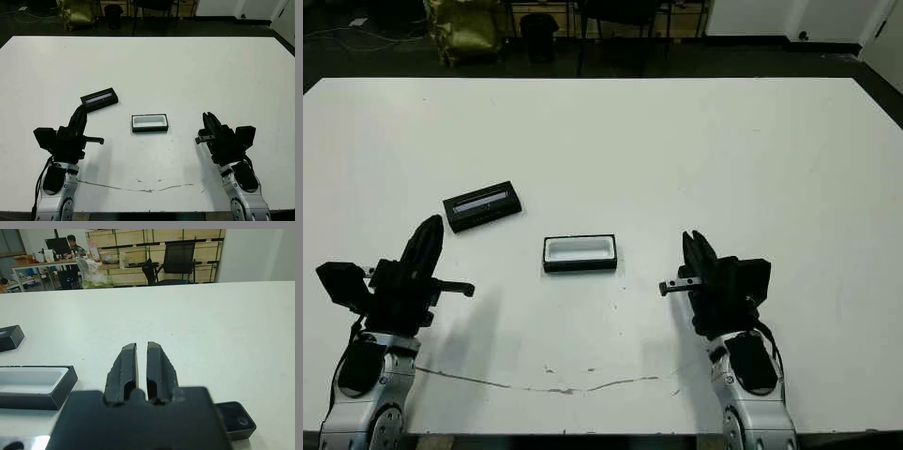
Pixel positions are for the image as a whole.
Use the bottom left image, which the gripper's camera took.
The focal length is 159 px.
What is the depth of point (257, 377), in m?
0.186
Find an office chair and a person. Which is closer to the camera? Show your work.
Office chair: at (178, 260), depth ≈ 211.7 cm
Person: at (72, 241), depth ≈ 346.3 cm
Comparison: 211.7 < 346.3
Answer: office chair
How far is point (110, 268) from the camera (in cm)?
244.9
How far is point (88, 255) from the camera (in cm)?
279.1
